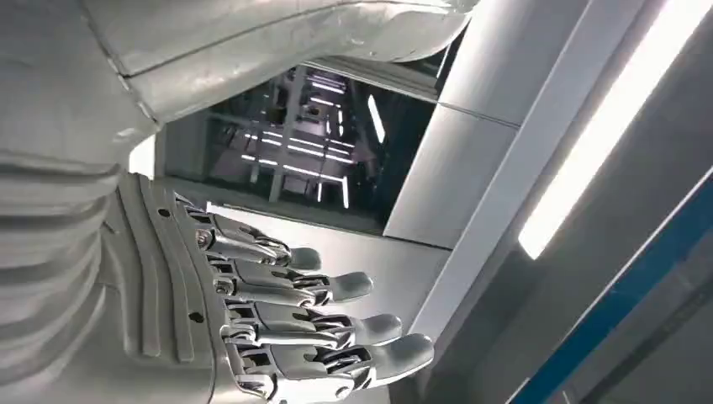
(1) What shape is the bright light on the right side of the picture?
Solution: It is a long, straight, narrow strip.
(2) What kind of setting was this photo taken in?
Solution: An indoor space with artificial lighting
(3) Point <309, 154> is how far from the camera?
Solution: approximately 2.69 meters
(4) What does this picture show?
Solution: A silver-grey robotic hand with jointed metal fingers is seen close up in an indoor space with a dark glass panel and bright strip lights.
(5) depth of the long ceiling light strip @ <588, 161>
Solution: approximately 1.63 meters
